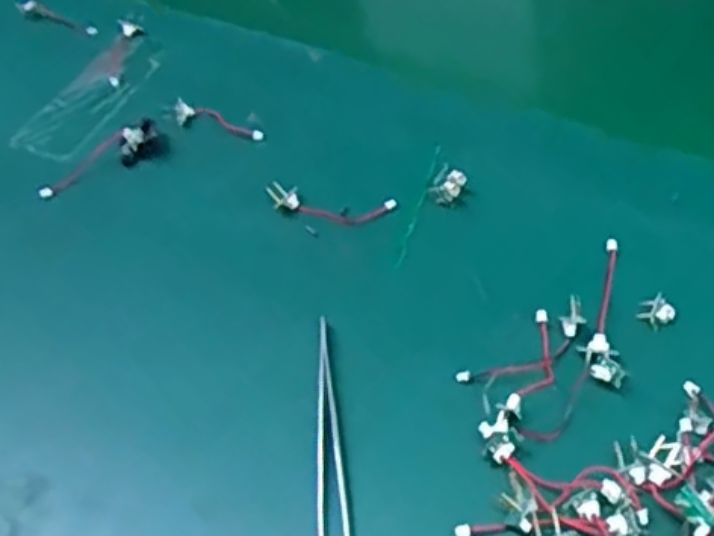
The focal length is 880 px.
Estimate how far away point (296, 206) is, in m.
0.410
